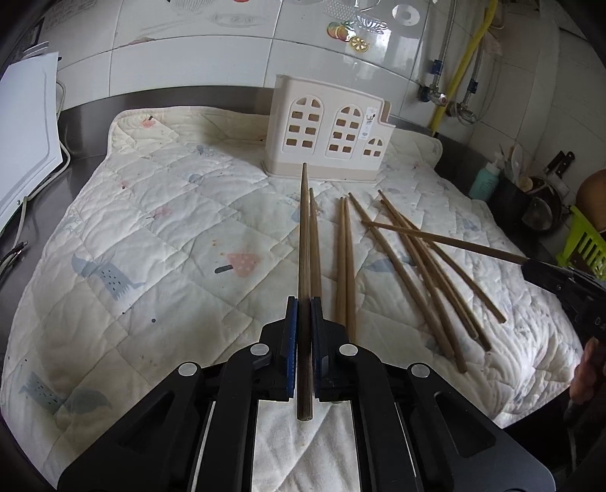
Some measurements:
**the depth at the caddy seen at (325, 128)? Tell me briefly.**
Looks like 28.7 centimeters.

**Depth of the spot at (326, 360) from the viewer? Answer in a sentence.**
Its depth is about 7.6 centimeters.

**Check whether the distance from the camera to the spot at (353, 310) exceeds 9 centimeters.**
Yes.

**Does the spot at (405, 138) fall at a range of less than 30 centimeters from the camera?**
No.

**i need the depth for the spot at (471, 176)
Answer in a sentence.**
The depth is 58.4 centimeters.

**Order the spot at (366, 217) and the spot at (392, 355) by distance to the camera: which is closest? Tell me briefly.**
Looks like the spot at (392, 355).

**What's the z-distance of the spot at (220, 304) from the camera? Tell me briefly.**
15.1 centimeters or so.

